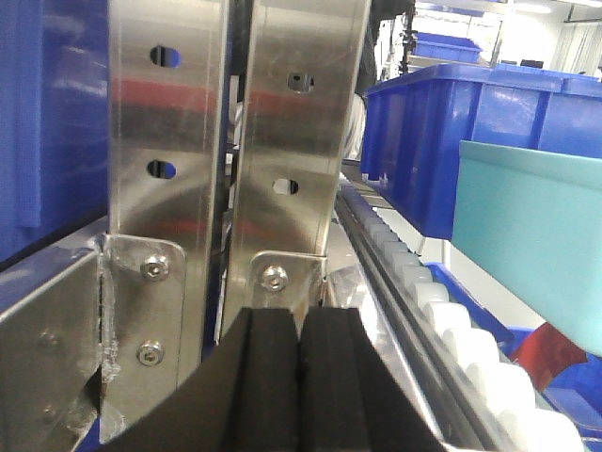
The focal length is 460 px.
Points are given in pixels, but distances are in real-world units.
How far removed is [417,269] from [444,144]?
15.8cm

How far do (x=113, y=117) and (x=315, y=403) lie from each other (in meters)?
0.171

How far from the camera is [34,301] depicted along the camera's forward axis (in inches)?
7.14

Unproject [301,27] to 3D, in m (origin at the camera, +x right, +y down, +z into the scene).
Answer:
(0.005, -0.074, 0.196)

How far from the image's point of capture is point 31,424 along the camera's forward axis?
0.628ft

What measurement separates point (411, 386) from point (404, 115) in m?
0.444

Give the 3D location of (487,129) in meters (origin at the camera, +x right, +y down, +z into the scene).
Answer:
(0.191, -0.073, 0.450)

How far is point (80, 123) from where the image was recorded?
26.9 centimetres

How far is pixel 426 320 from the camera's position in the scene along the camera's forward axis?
306 mm

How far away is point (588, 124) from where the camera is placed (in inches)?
18.18

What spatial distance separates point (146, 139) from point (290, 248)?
0.275 ft

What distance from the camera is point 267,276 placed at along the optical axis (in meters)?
0.232

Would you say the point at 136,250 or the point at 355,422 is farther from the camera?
the point at 136,250

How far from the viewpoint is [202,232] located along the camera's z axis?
0.220 m

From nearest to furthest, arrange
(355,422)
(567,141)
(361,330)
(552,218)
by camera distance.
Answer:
(355,422) → (361,330) → (552,218) → (567,141)

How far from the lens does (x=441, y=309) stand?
0.307m

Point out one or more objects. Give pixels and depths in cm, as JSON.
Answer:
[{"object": "dark blue crate", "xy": [442, 141], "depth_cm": 46.7}]

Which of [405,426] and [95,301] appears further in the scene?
[95,301]
